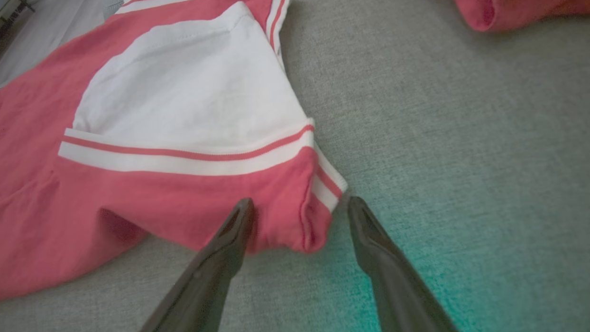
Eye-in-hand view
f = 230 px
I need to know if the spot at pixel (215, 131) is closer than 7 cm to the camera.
Nope
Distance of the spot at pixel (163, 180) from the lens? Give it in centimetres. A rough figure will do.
12 cm
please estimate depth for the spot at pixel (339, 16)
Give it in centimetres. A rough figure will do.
16 cm
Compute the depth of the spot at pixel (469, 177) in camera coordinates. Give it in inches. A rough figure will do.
4 in
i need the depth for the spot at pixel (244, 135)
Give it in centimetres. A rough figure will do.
12 cm
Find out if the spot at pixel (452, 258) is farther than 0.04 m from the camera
Yep
